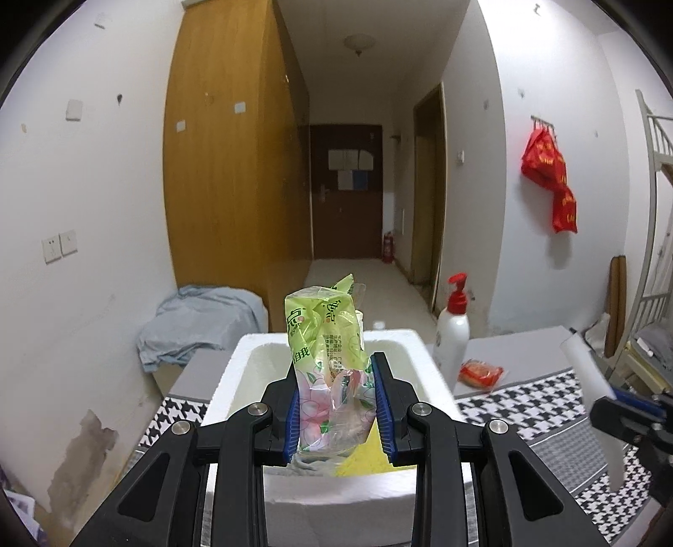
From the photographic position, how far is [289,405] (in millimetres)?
84

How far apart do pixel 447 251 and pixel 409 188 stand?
125.3 centimetres

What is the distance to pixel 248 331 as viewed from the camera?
3.966 feet

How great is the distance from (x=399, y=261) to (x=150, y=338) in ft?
10.053

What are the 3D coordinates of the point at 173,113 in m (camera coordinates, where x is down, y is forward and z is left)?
(-1.009, 0.968, 0.927)

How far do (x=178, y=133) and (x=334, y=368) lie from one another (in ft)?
5.110

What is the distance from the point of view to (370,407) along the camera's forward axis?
10.4 cm

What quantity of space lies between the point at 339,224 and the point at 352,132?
1423 millimetres

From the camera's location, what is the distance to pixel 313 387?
0.098 m

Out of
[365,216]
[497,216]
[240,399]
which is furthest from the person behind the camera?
[365,216]

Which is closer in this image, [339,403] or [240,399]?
[339,403]

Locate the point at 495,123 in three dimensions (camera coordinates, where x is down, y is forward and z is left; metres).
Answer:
(-0.938, 1.009, -0.869)

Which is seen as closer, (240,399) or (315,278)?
(240,399)

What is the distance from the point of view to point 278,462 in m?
0.066

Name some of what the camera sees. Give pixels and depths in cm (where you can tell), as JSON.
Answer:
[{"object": "white foam box", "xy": [337, 497], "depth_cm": 10.2}, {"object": "foam tube", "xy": [589, 387]}]

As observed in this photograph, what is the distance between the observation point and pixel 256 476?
0.057 meters

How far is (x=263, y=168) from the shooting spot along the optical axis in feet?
4.077

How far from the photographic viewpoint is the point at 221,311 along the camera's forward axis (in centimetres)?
116.3
